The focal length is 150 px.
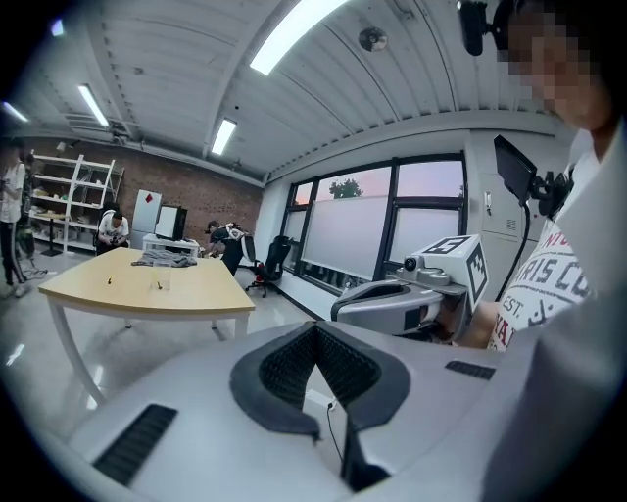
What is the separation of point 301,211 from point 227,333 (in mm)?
2882

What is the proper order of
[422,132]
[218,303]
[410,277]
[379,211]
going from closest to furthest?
[410,277] < [218,303] < [422,132] < [379,211]

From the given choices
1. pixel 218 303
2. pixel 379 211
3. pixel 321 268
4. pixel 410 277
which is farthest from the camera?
pixel 321 268

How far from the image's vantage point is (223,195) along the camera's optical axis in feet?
11.95

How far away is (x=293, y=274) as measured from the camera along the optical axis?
126.55 inches

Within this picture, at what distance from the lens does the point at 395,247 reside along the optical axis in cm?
184.9

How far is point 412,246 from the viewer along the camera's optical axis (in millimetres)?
1681

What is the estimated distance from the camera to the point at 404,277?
17.6cm

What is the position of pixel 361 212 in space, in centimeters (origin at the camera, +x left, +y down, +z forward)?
(-75.2, -62.2, 228.3)

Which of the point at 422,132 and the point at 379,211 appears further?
the point at 379,211

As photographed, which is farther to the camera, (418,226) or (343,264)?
(343,264)

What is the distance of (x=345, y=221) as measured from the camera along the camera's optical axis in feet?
8.17

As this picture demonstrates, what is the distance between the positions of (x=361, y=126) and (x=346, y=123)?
24.0cm

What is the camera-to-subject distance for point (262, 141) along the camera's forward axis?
8.198 feet

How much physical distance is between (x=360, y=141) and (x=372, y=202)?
3.165 ft

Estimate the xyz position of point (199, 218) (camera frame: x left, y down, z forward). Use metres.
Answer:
(3.046, -0.867, 3.304)

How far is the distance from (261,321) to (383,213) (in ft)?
7.63

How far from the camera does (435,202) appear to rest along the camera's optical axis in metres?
1.45

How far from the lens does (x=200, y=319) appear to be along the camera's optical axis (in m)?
0.52

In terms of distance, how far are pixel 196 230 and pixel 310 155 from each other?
3.40 metres

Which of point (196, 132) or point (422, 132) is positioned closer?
point (422, 132)

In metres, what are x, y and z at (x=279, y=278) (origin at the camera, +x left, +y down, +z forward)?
(0.684, 0.557, 2.850)

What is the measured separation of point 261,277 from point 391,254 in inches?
103.96
